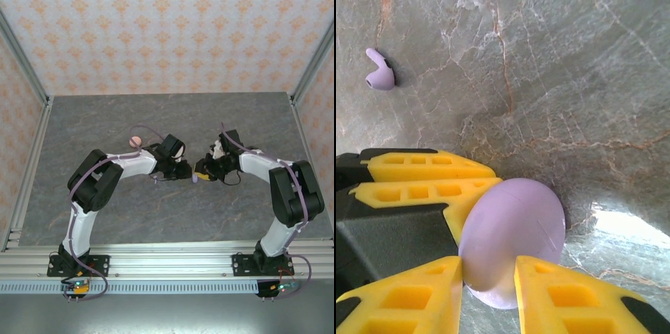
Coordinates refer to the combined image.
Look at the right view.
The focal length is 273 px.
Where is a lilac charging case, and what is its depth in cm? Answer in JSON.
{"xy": [513, 233], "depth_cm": 9.4}
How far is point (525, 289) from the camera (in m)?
0.069
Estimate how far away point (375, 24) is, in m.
0.168
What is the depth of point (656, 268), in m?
0.097
